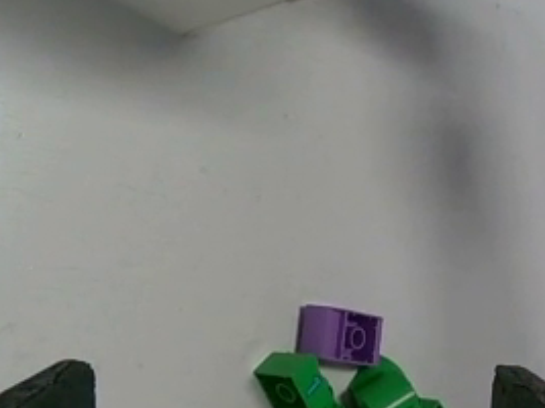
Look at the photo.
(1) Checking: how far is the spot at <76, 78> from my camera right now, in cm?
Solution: The camera sees the spot at <76, 78> at a depth of 38.7 cm.
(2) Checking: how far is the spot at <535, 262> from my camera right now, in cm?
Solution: The camera sees the spot at <535, 262> at a depth of 67.7 cm.
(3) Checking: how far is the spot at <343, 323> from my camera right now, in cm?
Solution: The camera sees the spot at <343, 323> at a depth of 47.3 cm.
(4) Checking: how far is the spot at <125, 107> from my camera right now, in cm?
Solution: The camera sees the spot at <125, 107> at a depth of 40.5 cm.
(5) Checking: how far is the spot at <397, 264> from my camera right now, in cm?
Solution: The camera sees the spot at <397, 264> at a depth of 54.4 cm.
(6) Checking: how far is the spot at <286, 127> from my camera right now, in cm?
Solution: The camera sees the spot at <286, 127> at a depth of 48.1 cm.
